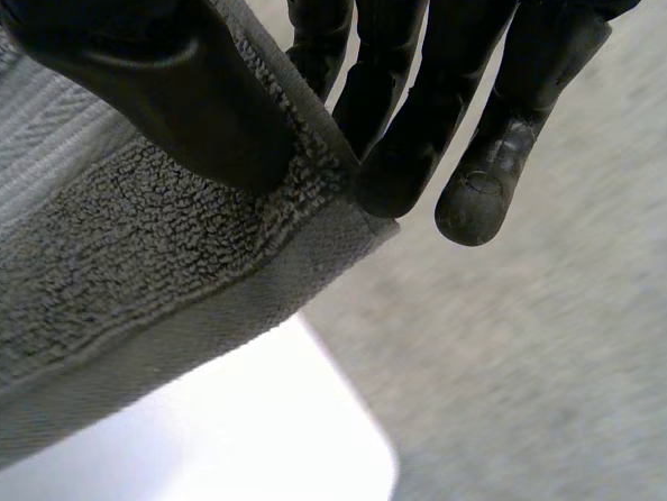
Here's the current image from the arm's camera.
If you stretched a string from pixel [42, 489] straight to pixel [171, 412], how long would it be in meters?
About 0.136 m
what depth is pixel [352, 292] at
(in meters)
About 0.743 m
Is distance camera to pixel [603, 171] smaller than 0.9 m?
Yes
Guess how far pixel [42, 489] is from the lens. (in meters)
About 0.322 m
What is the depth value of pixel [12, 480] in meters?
About 0.311 m
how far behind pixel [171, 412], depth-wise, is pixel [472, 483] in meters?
About 0.281 m
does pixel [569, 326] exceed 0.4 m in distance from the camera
Yes
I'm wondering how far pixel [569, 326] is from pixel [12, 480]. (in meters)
About 0.665 m
